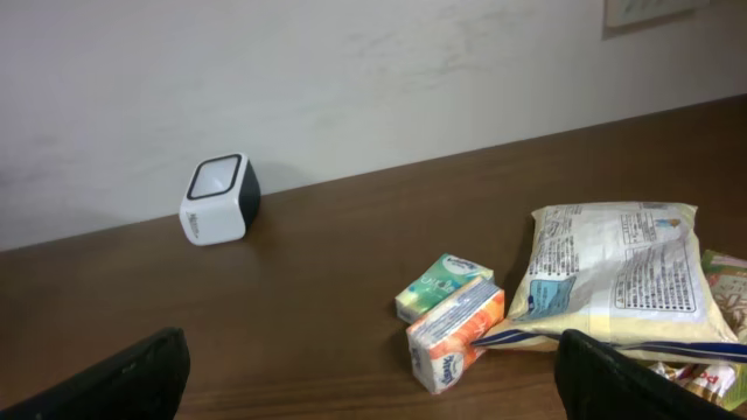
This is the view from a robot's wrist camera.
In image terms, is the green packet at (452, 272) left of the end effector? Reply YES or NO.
NO
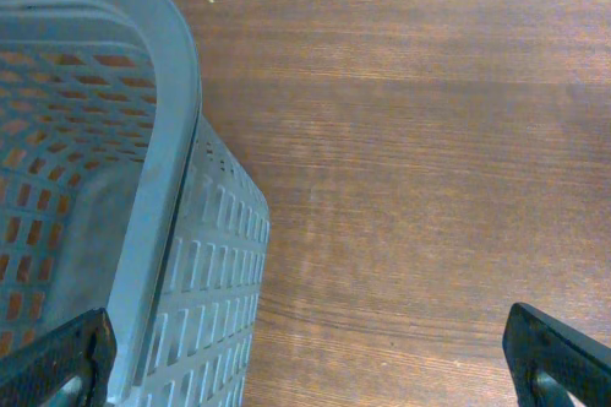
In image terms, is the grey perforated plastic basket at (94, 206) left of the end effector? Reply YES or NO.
YES
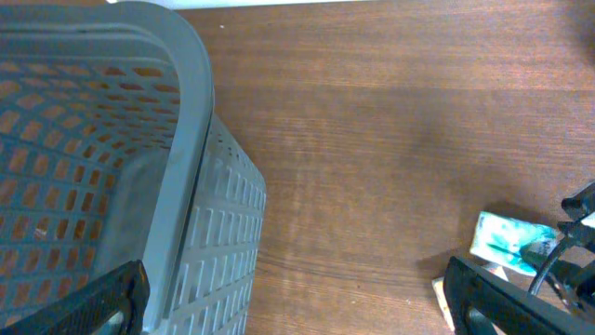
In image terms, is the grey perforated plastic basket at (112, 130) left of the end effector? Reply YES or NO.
YES
